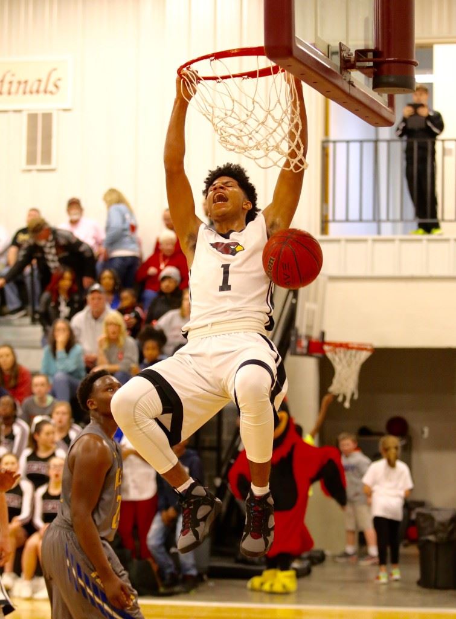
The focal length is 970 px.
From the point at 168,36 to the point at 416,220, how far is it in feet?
15.4

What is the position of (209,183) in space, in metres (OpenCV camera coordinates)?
(-0.10, -0.65, 4.98)

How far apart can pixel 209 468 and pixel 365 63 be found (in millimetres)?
7808

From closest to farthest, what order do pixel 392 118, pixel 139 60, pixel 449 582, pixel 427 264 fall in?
pixel 392 118, pixel 449 582, pixel 427 264, pixel 139 60

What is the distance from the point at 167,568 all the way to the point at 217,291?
5.53 meters

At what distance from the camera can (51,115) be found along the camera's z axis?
1543 cm

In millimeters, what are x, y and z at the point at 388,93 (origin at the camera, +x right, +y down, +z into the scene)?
(787, -1055, 4762)

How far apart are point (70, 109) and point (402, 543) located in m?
8.45

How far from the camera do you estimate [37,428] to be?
930cm

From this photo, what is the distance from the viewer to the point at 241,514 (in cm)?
1141

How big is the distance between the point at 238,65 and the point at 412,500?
717cm

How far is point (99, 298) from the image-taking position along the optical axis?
10977 mm

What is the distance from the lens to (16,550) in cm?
938

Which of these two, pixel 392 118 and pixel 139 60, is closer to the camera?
pixel 392 118

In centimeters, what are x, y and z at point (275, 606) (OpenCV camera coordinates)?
(44, 278, 911)

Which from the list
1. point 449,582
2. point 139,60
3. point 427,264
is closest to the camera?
point 449,582

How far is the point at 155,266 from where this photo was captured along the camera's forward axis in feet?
41.8

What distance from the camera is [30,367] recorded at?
40.7 feet

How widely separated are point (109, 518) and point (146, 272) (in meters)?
7.55

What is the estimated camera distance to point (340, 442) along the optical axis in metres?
12.3

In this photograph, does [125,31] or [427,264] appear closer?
[427,264]

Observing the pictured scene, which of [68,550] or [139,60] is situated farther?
[139,60]

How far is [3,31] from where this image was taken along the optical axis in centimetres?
1567
